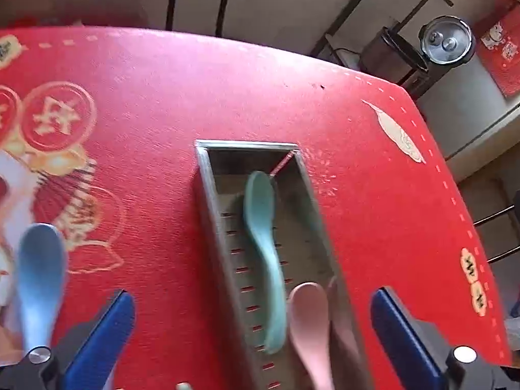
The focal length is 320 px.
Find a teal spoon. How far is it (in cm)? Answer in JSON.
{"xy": [265, 256], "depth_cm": 24.3}
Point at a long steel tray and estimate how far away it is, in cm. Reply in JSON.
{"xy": [212, 221], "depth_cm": 21.3}
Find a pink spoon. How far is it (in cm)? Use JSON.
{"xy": [314, 348], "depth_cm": 22.4}
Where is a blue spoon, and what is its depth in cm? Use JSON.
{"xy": [41, 272], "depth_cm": 16.8}
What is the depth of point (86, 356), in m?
0.072
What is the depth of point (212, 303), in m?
0.225
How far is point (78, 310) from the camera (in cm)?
18.1
